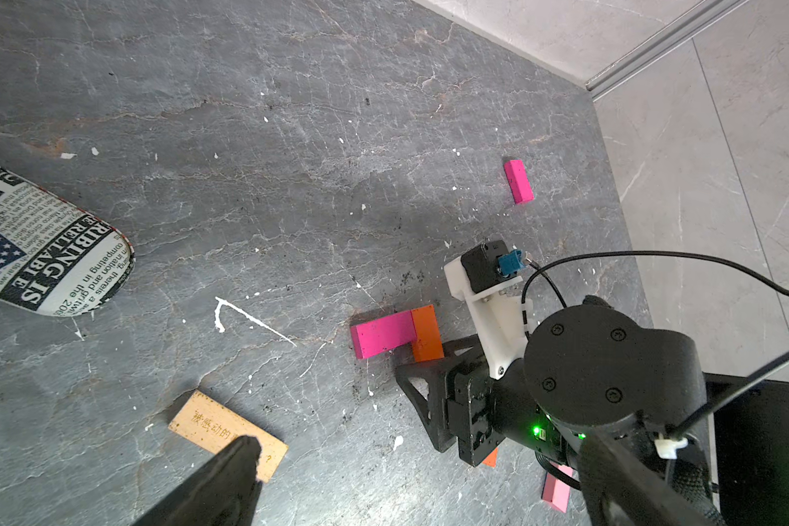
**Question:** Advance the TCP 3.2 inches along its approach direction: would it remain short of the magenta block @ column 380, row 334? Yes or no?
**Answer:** yes

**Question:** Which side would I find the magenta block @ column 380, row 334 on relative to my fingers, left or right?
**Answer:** Left, I think.

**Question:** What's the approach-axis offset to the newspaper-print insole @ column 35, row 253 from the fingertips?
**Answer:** 10.3 centimeters more.

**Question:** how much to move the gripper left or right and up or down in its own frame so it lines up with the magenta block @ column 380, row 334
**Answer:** Move 3.7 centimeters left and 10.2 centimeters down.

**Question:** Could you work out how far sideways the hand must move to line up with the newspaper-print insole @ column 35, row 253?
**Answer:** 20.9 centimeters left.

